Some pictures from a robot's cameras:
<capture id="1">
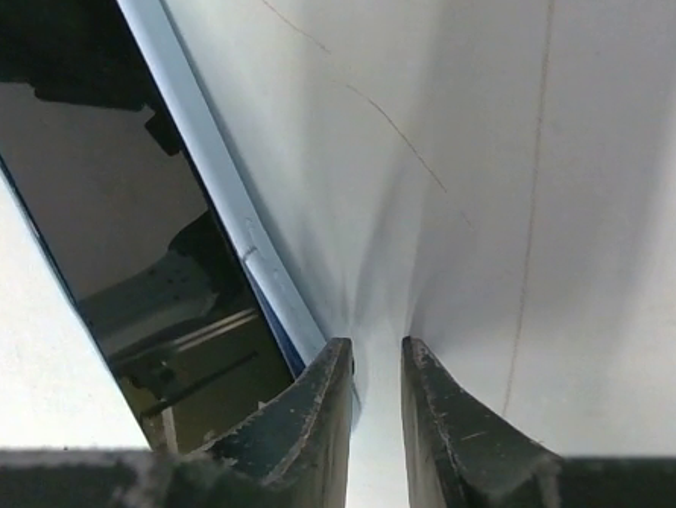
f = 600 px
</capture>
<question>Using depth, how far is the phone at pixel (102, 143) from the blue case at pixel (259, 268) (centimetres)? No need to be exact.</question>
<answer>5</answer>
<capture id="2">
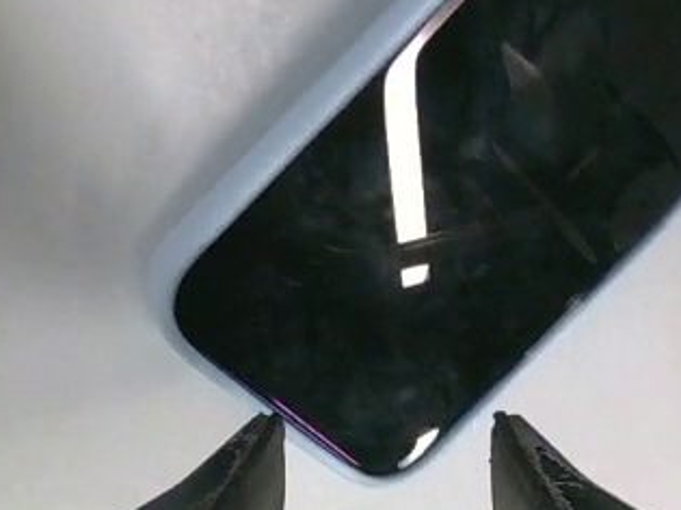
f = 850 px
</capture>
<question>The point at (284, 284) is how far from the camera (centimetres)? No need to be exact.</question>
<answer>16</answer>
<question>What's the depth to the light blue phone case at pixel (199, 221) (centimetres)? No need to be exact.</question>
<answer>15</answer>
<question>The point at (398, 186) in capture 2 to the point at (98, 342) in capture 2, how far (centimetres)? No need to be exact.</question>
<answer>6</answer>
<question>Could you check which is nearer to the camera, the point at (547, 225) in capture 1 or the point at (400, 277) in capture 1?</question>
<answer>point at (547, 225) in capture 1</answer>
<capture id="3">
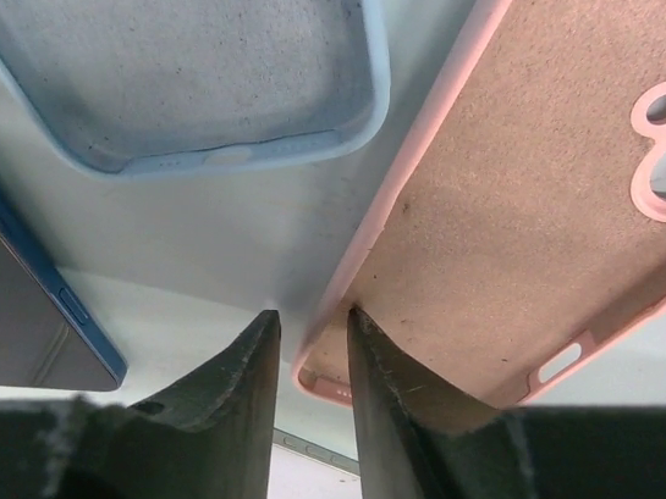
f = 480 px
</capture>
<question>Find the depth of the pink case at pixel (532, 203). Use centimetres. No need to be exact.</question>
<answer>12</answer>
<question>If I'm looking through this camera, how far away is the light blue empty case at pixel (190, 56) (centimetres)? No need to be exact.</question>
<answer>10</answer>
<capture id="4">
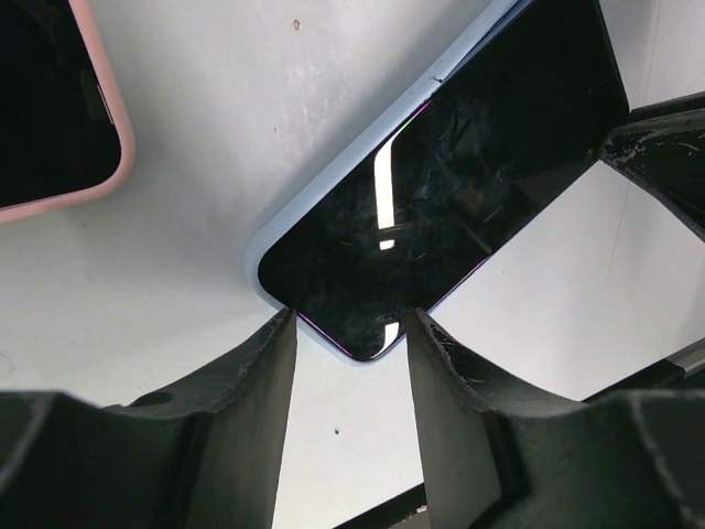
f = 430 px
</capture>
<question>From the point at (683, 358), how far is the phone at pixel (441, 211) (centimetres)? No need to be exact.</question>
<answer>28</answer>
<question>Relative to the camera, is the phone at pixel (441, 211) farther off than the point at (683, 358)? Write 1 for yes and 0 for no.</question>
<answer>0</answer>
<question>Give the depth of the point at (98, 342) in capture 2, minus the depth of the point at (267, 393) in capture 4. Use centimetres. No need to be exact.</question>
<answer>6</answer>
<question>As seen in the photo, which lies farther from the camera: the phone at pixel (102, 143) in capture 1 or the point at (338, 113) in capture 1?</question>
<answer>phone at pixel (102, 143) in capture 1</answer>
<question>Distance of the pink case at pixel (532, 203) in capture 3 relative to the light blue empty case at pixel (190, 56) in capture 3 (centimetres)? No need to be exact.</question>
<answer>8</answer>
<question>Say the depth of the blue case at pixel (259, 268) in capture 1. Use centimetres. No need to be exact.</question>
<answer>15</answer>
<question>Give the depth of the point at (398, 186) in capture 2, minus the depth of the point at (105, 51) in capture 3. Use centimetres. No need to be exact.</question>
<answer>6</answer>
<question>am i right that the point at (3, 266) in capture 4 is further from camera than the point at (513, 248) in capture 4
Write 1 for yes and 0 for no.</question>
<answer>0</answer>
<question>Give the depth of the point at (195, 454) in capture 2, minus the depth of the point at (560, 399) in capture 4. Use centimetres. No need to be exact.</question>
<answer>10</answer>
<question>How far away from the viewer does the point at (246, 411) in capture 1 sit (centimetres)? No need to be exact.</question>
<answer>17</answer>
